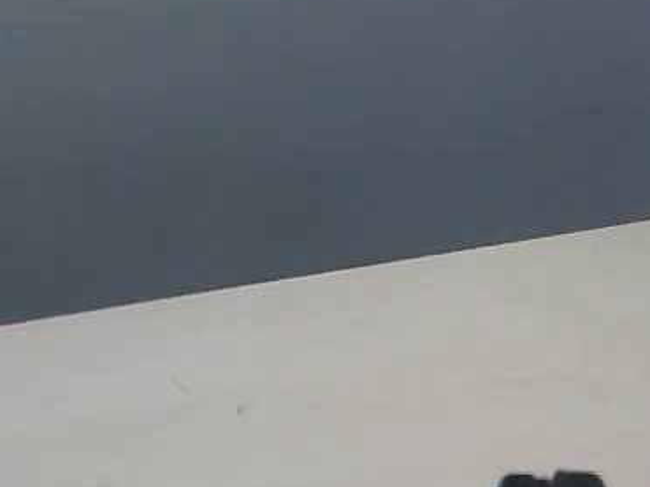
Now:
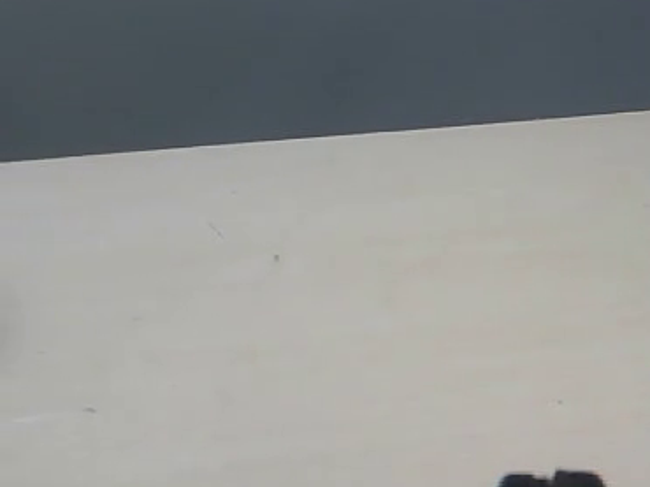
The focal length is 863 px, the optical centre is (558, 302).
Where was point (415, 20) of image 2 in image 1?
[368, 160]
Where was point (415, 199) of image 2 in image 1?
[376, 338]
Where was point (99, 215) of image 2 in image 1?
[65, 379]
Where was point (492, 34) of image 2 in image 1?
[443, 167]
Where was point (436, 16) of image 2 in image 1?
[388, 155]
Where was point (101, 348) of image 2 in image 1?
out of view
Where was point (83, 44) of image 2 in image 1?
[45, 207]
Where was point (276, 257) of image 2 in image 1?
[242, 408]
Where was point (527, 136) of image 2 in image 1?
[481, 267]
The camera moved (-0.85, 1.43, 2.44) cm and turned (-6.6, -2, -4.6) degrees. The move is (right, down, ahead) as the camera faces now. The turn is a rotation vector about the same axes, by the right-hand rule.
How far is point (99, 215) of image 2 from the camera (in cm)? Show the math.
Same point in image 1: (65, 379)
Lens distortion: too large to triangulate
Estimated depth: about 55.5 cm
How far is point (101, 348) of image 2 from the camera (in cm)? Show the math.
Same point in image 1: out of view, so can't triangulate
Estimated depth: about 43.8 cm
